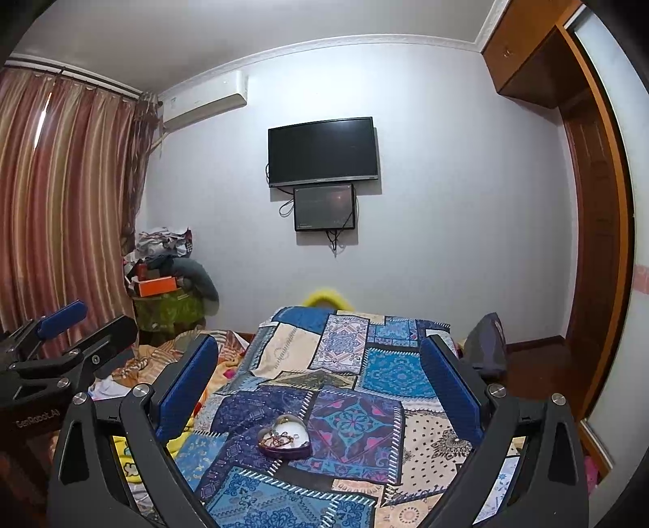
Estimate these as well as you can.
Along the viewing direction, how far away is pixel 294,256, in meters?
1.726 meters.
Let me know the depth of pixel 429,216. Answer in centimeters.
149.0 centimeters.
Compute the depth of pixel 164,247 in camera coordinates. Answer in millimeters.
1621 millimeters.
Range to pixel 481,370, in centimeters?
119.6 centimeters.
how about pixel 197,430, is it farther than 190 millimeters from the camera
Yes.
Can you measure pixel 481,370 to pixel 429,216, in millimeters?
1040 millimeters.
